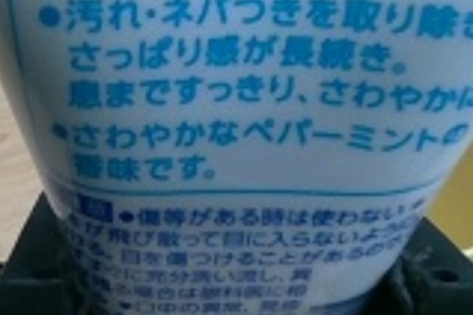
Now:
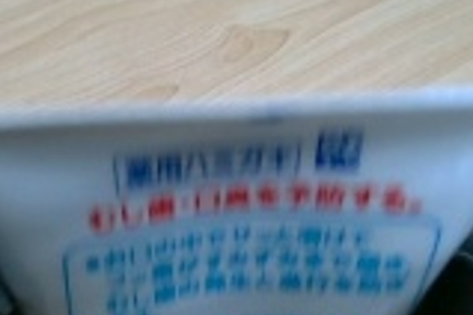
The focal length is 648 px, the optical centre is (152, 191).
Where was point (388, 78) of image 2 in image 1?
hidden
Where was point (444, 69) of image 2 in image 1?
out of view
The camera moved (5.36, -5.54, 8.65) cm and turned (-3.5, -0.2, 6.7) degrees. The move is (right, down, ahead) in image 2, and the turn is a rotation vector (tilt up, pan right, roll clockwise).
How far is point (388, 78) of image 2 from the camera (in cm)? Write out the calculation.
Match in image 1: hidden, so can't triangulate
Depth by eye ≈ 29.4 cm
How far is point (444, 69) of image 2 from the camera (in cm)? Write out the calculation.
Match in image 1: out of view, so can't triangulate
Depth by eye ≈ 29.9 cm
